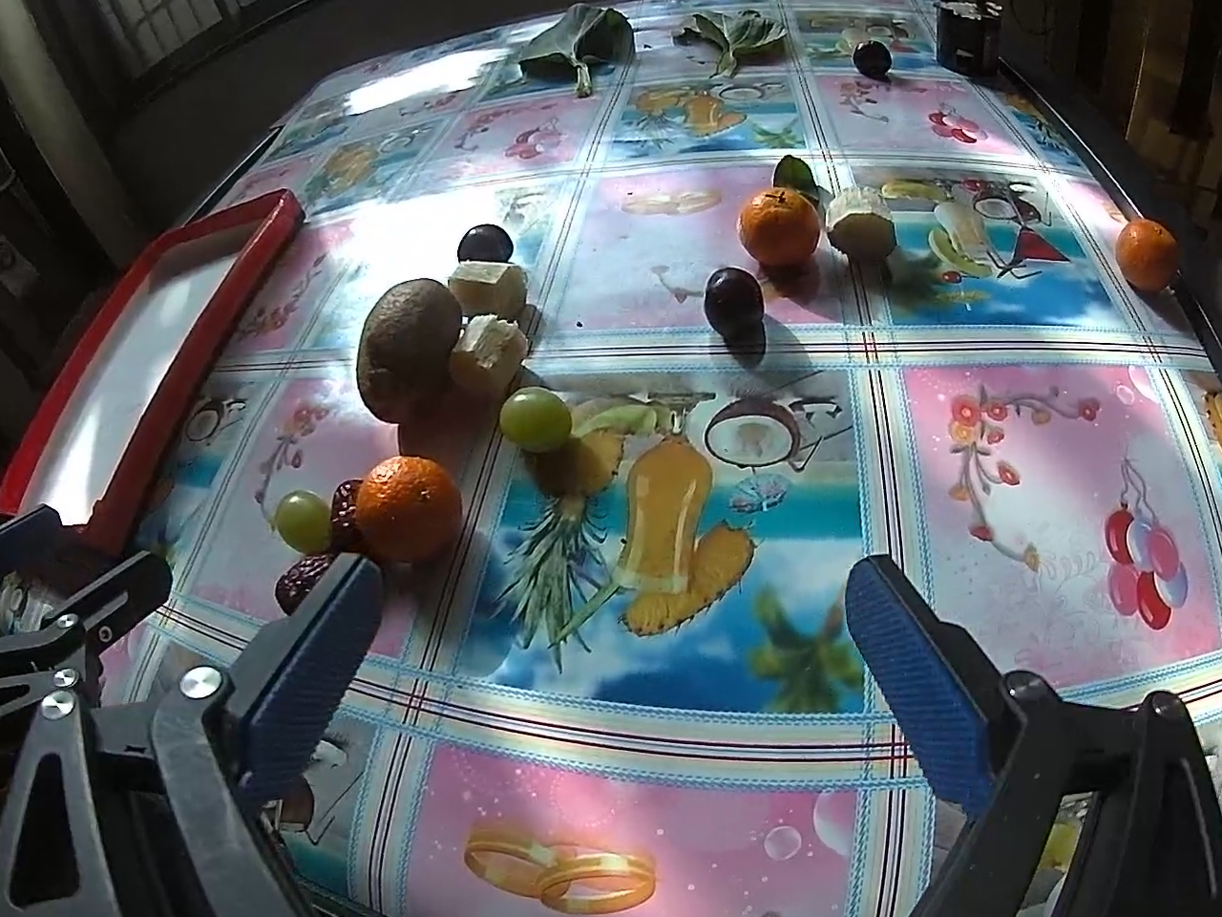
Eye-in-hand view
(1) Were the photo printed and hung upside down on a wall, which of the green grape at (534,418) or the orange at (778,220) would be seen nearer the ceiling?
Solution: the green grape
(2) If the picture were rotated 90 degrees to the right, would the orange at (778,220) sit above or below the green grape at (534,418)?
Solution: below
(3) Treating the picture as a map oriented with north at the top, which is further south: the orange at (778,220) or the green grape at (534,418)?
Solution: the green grape
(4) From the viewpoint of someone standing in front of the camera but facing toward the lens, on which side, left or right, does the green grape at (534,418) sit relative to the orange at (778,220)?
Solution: right
